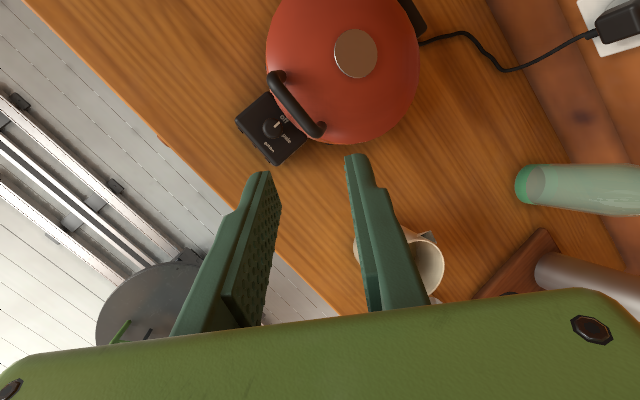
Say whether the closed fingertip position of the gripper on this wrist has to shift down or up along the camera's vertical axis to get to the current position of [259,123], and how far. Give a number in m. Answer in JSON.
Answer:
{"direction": "up", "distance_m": 0.080}

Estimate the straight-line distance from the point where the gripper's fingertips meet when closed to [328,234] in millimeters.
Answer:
288

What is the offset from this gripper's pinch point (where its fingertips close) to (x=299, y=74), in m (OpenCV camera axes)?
(-0.018, -0.123, 0.159)

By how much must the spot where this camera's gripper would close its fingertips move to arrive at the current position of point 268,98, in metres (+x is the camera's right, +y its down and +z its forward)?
(-0.060, -0.110, 0.198)

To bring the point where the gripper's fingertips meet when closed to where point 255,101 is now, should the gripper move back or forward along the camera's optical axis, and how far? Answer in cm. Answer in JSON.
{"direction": "forward", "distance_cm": 19.6}

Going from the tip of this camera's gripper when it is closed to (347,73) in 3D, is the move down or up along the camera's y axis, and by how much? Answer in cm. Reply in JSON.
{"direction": "up", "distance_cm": 12.6}

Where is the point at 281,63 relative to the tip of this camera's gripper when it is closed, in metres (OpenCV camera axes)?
(-0.038, -0.134, 0.158)

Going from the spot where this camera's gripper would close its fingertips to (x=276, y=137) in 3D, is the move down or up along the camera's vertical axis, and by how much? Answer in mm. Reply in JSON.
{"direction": "up", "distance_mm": 59}

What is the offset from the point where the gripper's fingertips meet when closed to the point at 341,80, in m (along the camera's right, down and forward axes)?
(0.029, -0.120, 0.168)

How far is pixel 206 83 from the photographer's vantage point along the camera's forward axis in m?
0.356

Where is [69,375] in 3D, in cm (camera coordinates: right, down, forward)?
(-4.4, 3.1, 4.9)

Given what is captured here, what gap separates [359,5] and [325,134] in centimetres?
14.6

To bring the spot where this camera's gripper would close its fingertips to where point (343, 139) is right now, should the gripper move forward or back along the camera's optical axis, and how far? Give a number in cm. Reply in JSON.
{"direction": "forward", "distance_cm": 19.5}

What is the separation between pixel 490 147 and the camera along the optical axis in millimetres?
477

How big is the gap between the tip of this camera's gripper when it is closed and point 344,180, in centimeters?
27.7

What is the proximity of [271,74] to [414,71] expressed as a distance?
0.593 ft

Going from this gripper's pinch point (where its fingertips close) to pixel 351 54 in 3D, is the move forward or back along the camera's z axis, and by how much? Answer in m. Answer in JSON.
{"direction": "forward", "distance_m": 0.163}

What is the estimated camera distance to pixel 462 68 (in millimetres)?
444

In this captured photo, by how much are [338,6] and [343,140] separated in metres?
0.144

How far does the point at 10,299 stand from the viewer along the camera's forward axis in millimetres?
1074
